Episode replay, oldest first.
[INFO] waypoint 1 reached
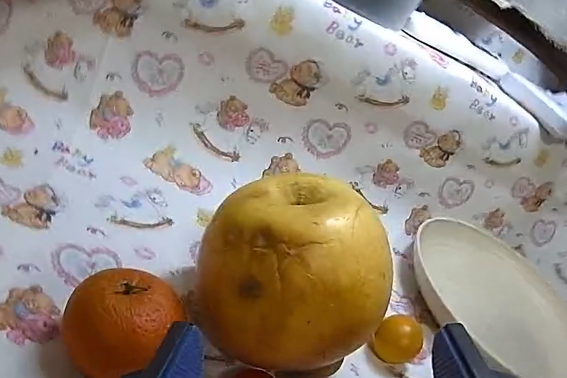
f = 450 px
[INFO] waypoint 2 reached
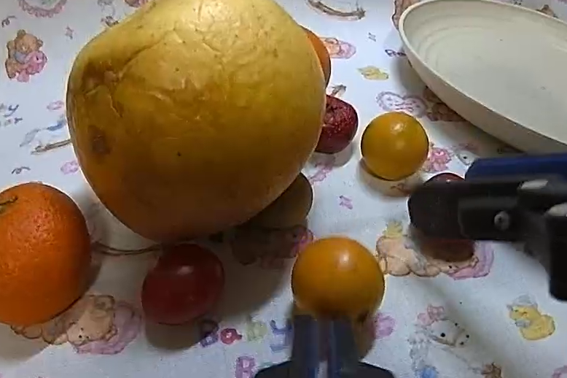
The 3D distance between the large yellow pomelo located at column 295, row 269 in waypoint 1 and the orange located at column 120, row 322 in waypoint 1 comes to 66mm.
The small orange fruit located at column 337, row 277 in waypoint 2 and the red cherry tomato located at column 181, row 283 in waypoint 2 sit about 47mm from each other.
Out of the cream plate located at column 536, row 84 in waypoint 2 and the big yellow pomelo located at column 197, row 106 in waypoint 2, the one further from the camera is the cream plate.
